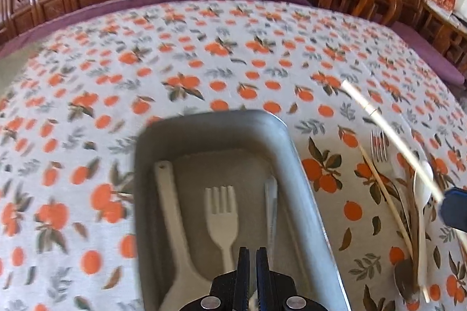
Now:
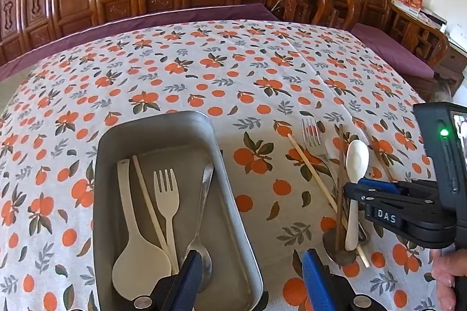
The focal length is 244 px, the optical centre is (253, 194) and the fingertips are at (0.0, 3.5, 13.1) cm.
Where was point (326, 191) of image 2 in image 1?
[398, 217]
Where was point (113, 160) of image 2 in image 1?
[149, 162]
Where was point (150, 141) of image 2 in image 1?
[200, 141]
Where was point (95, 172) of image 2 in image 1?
[131, 176]
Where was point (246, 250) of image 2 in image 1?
[330, 283]
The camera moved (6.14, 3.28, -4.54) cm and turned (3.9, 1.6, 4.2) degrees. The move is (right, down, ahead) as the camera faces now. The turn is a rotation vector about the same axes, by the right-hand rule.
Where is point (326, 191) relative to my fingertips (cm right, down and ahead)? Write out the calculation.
In image 1: (398, 217)
Lens distortion: too large to triangulate
Depth: about 27.5 cm
Right of the camera: about 8.5 cm
Down from the camera: about -0.3 cm
Offset = (right, down, depth) - fingertips = (8.5, -0.3, 27.5) - (0.0, 3.5, 13.1) = (8.5, -3.8, 14.4) cm
Between the fingers? no
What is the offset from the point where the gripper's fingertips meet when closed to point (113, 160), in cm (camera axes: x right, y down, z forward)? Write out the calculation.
In image 1: (149, 162)
Lens distortion: too large to triangulate
Depth: about 23.7 cm
Right of the camera: about -15.5 cm
Down from the camera: about -3.7 cm
Offset = (right, down, depth) - fingertips = (-15.5, -3.7, 23.7) - (0.0, 3.5, 13.1) = (-15.5, -7.2, 10.6) cm
Between the fingers? no
